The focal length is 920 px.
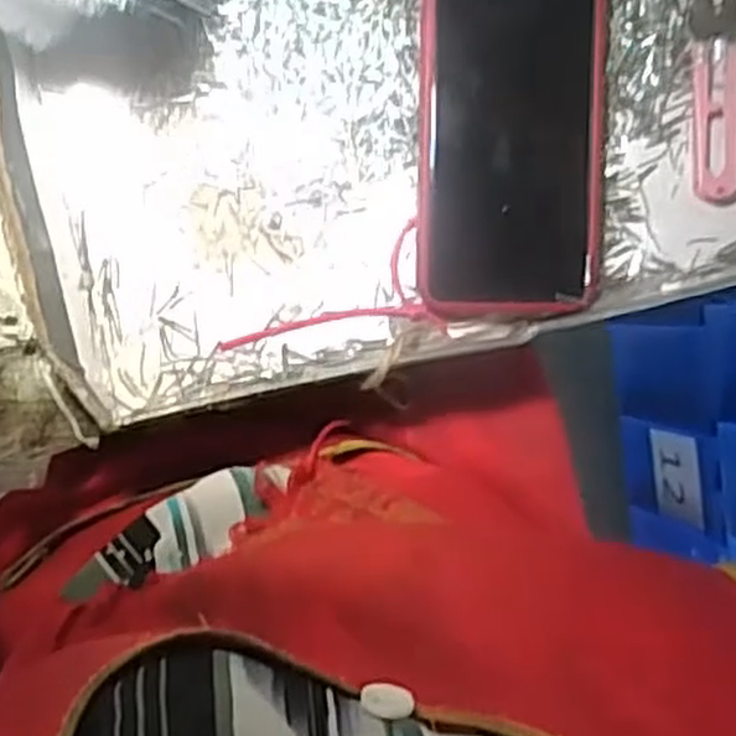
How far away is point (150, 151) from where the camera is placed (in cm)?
37.2

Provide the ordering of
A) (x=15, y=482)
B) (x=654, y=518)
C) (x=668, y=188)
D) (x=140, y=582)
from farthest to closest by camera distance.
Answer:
(x=654, y=518) > (x=668, y=188) > (x=15, y=482) > (x=140, y=582)

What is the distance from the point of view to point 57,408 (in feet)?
1.218

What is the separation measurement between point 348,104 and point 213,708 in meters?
0.257

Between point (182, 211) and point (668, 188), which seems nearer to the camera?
point (182, 211)

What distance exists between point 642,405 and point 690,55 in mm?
714

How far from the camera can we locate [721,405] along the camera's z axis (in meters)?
0.893

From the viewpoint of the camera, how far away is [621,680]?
0.736 ft

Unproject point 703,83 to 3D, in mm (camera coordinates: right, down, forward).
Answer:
(148, -127, 413)

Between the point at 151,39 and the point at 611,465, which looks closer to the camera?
the point at 151,39

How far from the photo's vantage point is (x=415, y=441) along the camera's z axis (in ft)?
1.412

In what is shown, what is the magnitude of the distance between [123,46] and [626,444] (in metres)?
0.887

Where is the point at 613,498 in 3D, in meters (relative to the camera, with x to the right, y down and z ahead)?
(0.299, 0.159, 1.152)

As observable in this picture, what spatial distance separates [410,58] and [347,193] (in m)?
0.062

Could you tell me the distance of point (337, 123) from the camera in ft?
1.258

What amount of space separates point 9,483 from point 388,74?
0.228m

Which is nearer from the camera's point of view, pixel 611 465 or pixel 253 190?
pixel 253 190

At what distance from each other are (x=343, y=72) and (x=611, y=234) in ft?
0.455

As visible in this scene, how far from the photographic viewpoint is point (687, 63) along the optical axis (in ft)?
1.350

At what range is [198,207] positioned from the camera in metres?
0.376

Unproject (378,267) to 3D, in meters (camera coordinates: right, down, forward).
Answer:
(0.004, -0.044, 0.394)

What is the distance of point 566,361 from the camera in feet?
3.802

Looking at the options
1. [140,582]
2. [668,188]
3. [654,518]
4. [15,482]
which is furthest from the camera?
[654,518]
